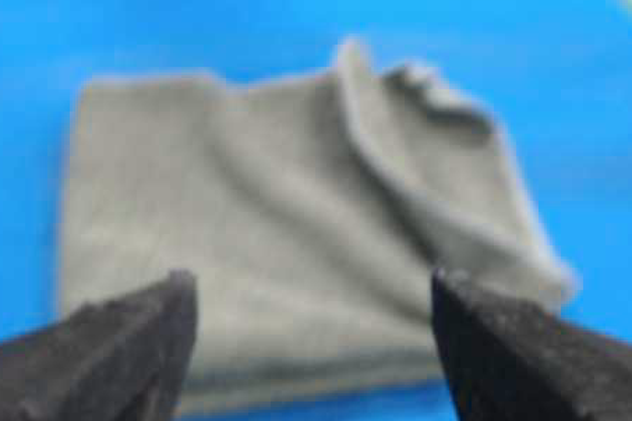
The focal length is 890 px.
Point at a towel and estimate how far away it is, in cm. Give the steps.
Position in the image: (288, 212)
Edges: (58, 263), (526, 190)
Size in pixels = sqrt((526 - 58)^2 + (263 - 190)^2) = 474 px
Actual size: about 24.2 cm
Distance from the camera = focal length * actual size / size in pixels = 890 * 24.2 / 474 = 45.4 cm
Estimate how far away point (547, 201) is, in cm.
47.0
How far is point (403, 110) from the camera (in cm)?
51.9
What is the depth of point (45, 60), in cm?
61.0
